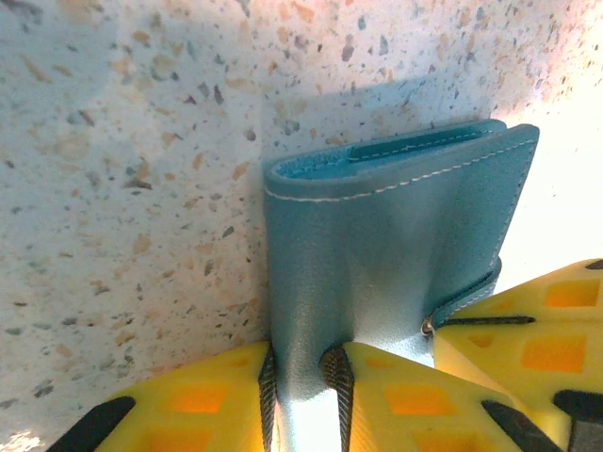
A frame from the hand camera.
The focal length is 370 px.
Taking depth into account, the spot at (216,292) and the spot at (530,285) are 76 mm apart.
In camera coordinates, the spot at (530,285) has a depth of 90 mm.
The spot at (391,333) is at a depth of 93 mm.
